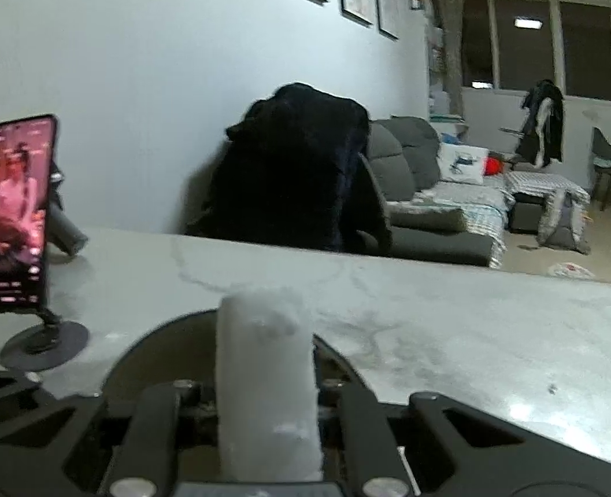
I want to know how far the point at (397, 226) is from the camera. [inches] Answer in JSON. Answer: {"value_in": 52.5}
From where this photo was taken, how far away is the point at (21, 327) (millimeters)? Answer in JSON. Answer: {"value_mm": 373}
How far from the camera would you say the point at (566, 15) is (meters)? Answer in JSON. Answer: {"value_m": 3.541}
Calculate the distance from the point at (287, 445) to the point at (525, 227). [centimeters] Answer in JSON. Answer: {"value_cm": 326.5}
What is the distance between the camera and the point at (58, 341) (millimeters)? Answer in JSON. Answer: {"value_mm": 339}
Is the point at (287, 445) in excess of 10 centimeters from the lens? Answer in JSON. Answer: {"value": false}
